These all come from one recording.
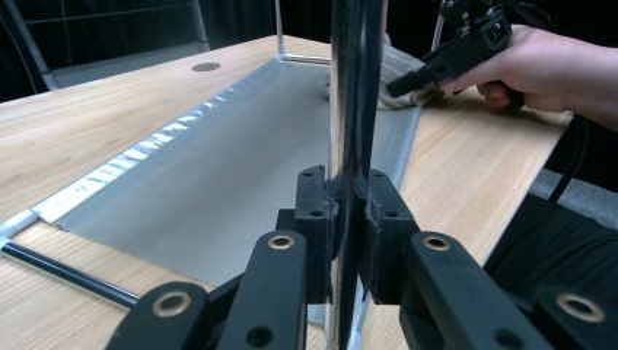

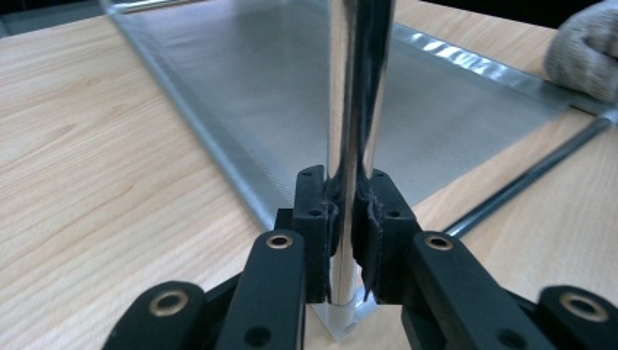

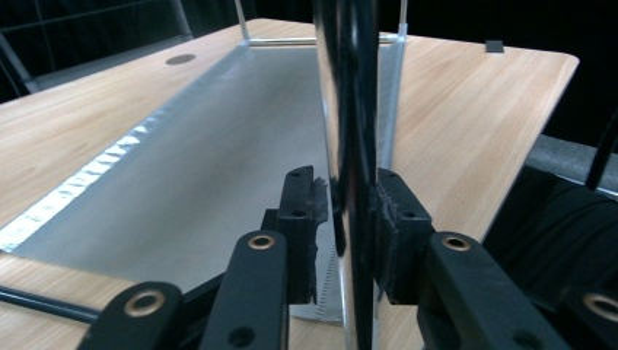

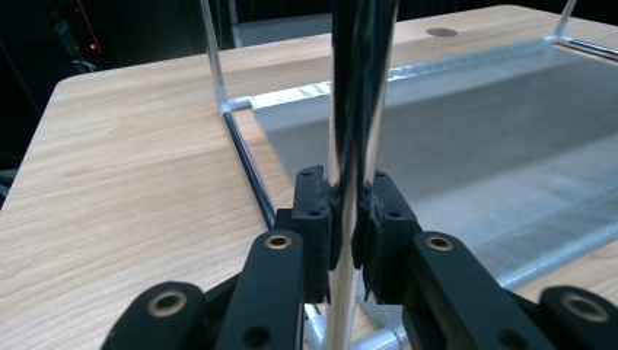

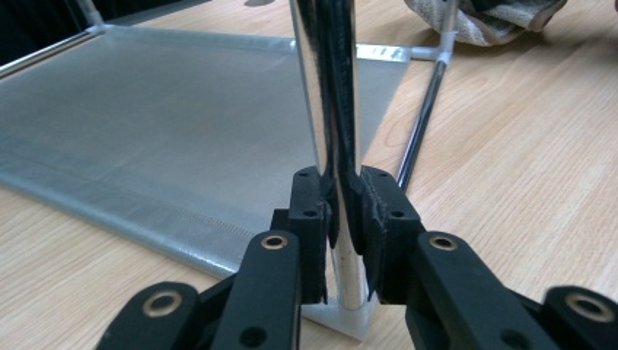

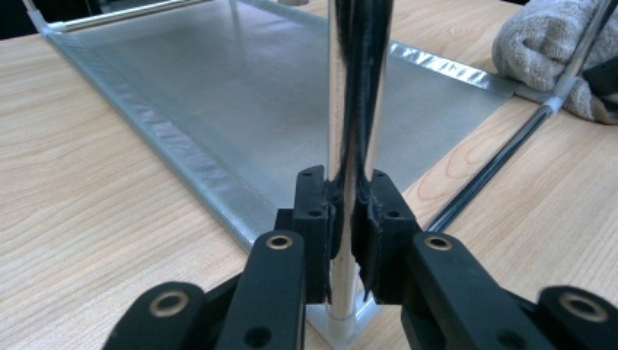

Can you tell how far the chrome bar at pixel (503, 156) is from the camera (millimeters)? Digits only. 216
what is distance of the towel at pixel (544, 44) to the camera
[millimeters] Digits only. 241
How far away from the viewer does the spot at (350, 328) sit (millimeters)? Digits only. 110
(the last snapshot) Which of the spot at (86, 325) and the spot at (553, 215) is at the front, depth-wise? spot at (86, 325)
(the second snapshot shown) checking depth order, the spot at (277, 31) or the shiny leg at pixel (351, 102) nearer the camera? shiny leg at pixel (351, 102)
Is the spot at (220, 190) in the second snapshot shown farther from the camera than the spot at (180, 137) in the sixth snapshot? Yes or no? no
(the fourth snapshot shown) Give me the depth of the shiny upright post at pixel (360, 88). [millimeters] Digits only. 66
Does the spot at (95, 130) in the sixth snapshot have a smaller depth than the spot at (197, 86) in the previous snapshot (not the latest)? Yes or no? yes
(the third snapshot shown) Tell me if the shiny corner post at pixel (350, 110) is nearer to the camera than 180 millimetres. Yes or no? yes
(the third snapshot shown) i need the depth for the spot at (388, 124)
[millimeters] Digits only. 307
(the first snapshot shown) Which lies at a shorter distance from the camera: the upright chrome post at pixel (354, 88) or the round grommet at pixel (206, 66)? upright chrome post
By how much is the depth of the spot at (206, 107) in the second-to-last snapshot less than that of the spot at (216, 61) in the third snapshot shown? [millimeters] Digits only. 227
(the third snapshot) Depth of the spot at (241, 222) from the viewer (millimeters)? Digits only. 224
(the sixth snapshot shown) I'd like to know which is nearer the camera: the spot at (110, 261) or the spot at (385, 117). spot at (110, 261)
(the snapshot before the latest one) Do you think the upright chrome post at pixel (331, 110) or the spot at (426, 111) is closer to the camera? upright chrome post at pixel (331, 110)
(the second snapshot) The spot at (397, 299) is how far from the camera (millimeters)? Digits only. 82
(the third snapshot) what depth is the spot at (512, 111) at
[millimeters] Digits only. 306
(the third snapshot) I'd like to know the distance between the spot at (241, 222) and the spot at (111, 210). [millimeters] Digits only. 110
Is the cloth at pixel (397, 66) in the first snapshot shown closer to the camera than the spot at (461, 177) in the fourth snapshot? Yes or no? no
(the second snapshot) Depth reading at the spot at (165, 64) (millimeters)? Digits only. 313
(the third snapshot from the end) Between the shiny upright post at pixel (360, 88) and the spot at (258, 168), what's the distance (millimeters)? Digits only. 191
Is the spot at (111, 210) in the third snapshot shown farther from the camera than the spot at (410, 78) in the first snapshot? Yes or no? no
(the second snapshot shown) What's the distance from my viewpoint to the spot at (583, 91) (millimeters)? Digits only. 257
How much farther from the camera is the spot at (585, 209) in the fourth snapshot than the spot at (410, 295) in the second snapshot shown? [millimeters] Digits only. 130
